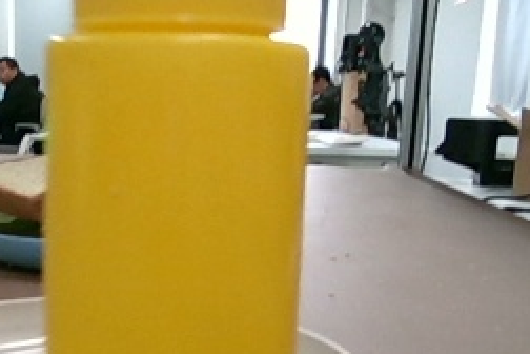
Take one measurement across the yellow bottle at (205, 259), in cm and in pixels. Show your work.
True size ≈ 4.5 cm
Edge pixels: (46, 257), (298, 261)
Size in the image = √((298 - 46)² + (261 - 257)²) = 252 px
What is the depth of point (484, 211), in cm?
105.1
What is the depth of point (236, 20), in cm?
12.7
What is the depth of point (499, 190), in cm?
138.7
